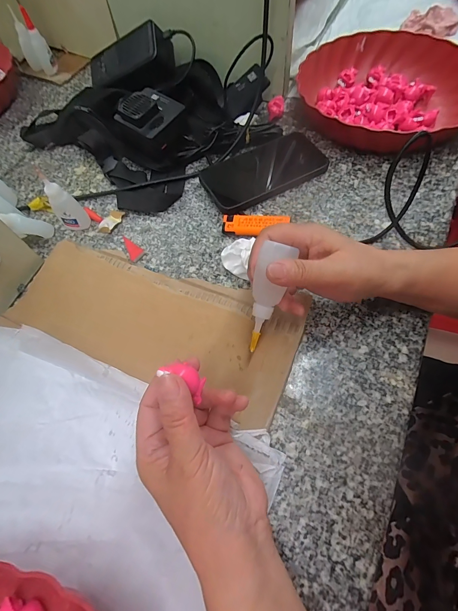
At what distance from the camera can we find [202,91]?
0.475 metres

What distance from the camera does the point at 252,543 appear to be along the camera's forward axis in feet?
0.578

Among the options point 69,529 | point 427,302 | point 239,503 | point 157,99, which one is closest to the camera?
point 239,503

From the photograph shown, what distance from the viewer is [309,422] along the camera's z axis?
0.270 metres

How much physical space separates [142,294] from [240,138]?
264 mm

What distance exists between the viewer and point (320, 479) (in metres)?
0.249

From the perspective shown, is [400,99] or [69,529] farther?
[400,99]

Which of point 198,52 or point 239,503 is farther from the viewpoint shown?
point 198,52

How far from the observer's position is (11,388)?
280mm

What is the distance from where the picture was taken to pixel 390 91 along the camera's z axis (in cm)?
42.3

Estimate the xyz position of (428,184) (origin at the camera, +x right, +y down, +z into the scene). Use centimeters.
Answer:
(25.5, -15.5, 38.7)

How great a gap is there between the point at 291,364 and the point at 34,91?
26.93 inches

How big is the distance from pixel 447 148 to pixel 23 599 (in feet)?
2.100

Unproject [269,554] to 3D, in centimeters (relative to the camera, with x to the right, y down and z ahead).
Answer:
(2.4, 15.1, 18.4)

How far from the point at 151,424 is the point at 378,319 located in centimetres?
23.8

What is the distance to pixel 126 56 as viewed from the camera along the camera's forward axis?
1.467 ft

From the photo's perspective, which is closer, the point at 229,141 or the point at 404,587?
the point at 404,587

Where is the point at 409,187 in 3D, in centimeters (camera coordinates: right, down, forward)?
(23.0, -15.0, 38.5)

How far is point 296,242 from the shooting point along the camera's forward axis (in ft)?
0.814

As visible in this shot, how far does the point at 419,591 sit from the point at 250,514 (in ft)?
0.810

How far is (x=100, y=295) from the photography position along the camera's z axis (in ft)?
1.100

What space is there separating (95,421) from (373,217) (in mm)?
374

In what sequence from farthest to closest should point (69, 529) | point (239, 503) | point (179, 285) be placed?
point (179, 285)
point (69, 529)
point (239, 503)
